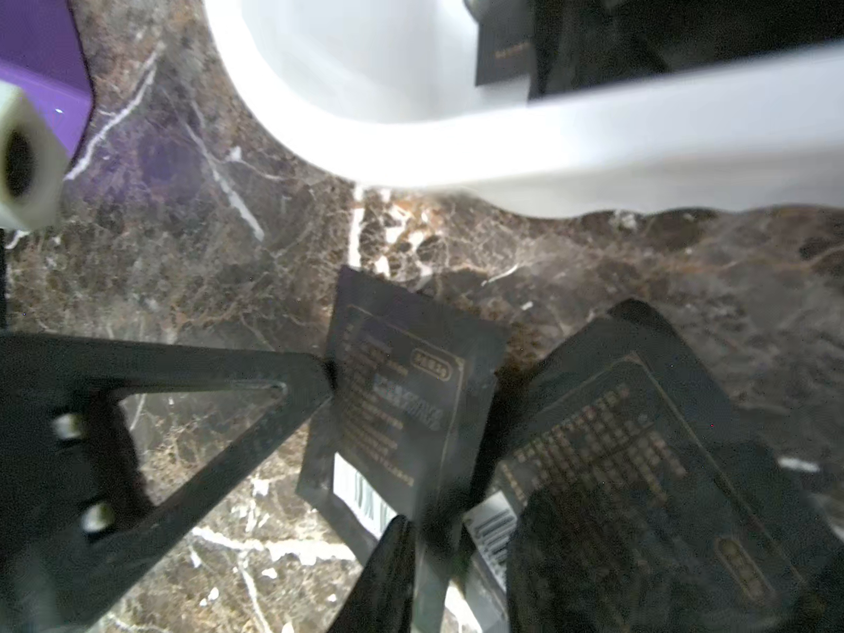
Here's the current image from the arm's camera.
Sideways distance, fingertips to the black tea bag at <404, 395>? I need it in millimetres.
Left by 18 mm.
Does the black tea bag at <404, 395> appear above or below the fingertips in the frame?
Above.
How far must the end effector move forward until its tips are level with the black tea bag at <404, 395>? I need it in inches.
Roughly 1.2 in.
